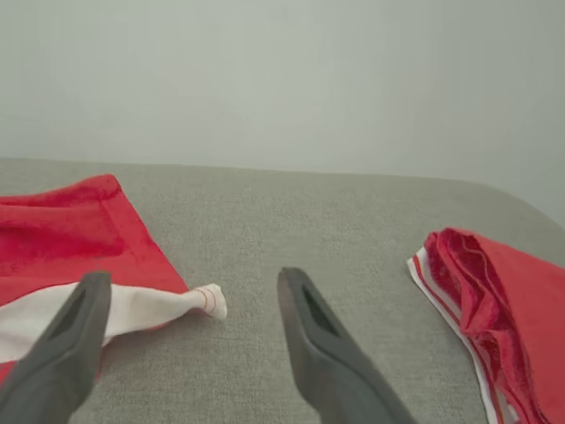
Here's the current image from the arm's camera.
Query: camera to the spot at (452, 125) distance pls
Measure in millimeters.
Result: Around 635 mm.
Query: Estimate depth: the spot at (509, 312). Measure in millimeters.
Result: Around 233 mm.
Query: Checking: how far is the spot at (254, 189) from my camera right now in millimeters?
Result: Around 395 mm.
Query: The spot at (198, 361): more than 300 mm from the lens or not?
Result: No.
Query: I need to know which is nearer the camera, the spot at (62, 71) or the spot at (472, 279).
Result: The spot at (472, 279).
